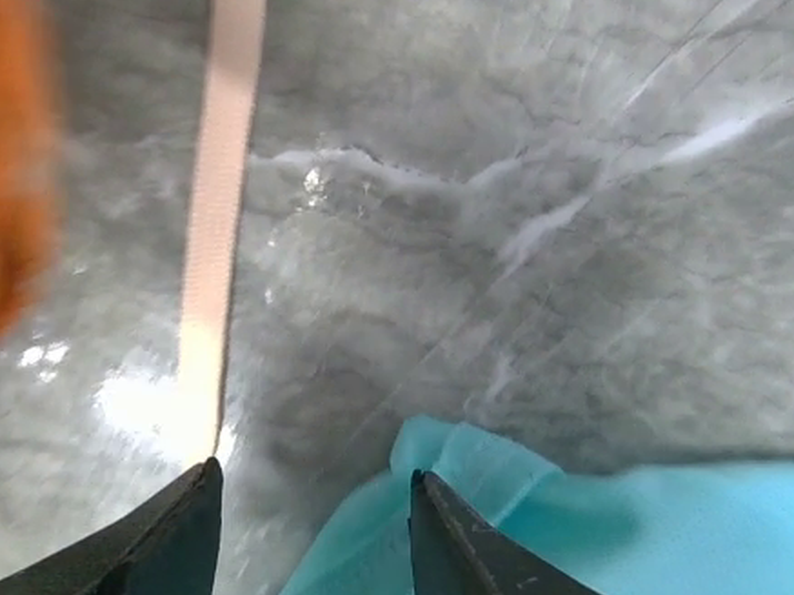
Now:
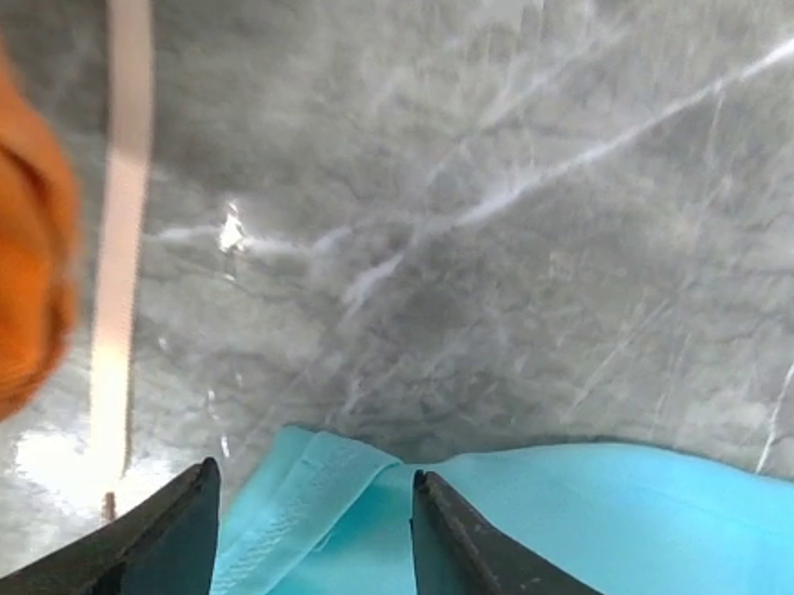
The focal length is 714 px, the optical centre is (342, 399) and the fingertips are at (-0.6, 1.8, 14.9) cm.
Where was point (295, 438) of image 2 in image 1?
[426, 427]
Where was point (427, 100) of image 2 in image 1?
out of view
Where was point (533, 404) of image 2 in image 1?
[733, 406]
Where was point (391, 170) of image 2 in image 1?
[582, 83]
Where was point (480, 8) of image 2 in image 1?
out of view
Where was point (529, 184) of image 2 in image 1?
[770, 110]
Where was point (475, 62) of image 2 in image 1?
out of view
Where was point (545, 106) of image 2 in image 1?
out of view
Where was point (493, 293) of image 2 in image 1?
[699, 257]
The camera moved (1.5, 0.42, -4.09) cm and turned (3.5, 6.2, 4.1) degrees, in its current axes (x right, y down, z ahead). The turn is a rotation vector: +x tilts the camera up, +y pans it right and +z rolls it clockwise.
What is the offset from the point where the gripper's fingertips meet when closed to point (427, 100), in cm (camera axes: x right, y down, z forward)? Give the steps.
Match in image 1: out of view, so can't triangulate
Estimated depth ~ 18.9 cm
Right of the camera = (x - centre x) * depth / focal length = (427 - 342) * 18.9 / 714 = 2.2 cm
Down from the camera = (y - centre y) * depth / focal length = (100 - 399) * 18.9 / 714 = -7.9 cm
Offset = (right, down, depth) - fingertips = (2.2, -7.9, 18.9) - (-0.6, 1.8, 14.9) = (2.8, -9.7, 4.0) cm
Between the fingers? no
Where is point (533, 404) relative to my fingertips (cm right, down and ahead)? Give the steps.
Match in image 1: (733, 406)
Lens distortion: small
With the camera's turn undone = (733, 406) rotated by (-3.5, -6.2, -4.1) degrees = (639, 424)
Shift in x = 639 - 533 = 106 px
Pixels from centre = 639 - 342 = 297 px
Depth = (focal length * move right - pixels from centre * move ahead) / shift = (714 * 1.5 - 297 * (-4.09)) / 106 = (1071 - (-1214.73)) / 106 = 2285.73 / 106 = 21.6 cm
Right of the camera = (x - centre x) * depth / focal length = (533 - 342) * 21.6 / 714 = 5.8 cm
Down from the camera = (y - centre y) * depth / focal length = (404 - 399) * 21.6 / 714 = 0.2 cm
Offset = (right, down, depth) - fingertips = (5.8, 0.2, 21.6) - (-0.6, 1.8, 14.9) = (6.4, -1.6, 6.7) cm
Between the fingers? no
